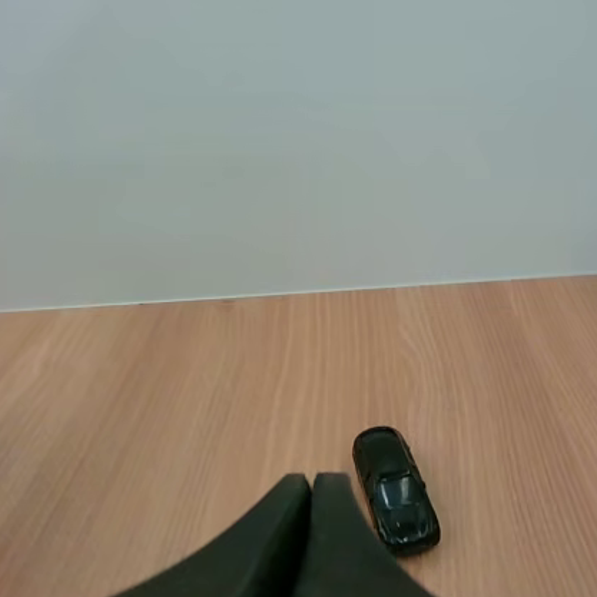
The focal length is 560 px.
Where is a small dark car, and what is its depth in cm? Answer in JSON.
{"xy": [404, 514], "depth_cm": 24.4}
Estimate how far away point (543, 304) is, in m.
0.407
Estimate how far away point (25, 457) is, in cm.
30.8
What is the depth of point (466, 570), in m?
0.238
